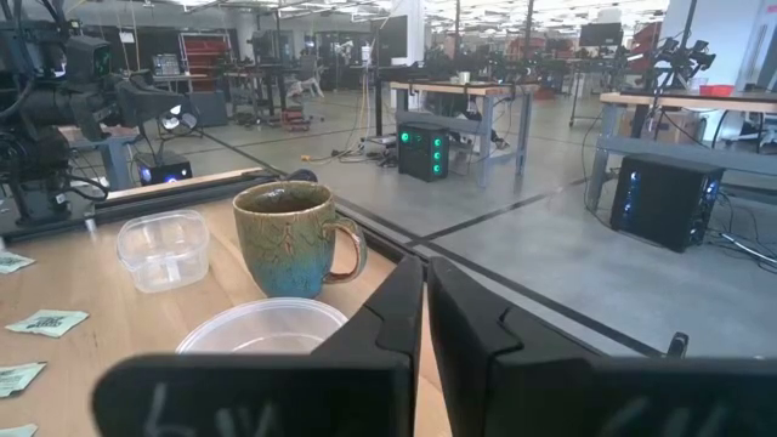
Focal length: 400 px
narrower than 20cm, the cup @ (287, 220)?
Answer:
Yes
What's the range from the camera to the cup @ (287, 220)?
Answer:
36.1cm from the camera.
